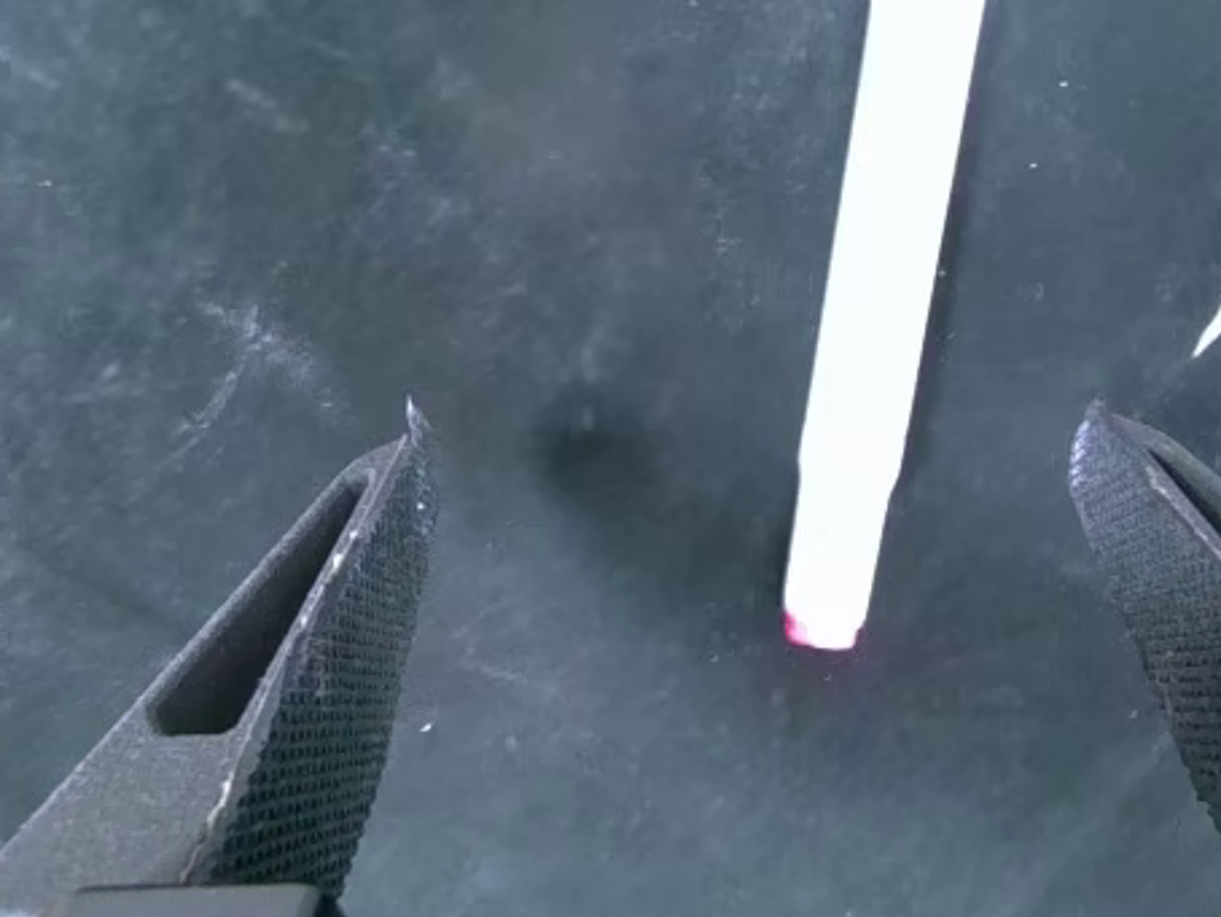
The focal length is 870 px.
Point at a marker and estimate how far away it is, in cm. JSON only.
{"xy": [883, 321], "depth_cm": 14.2}
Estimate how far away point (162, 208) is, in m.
0.148
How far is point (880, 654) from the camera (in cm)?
15.7
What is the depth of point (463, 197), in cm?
14.7
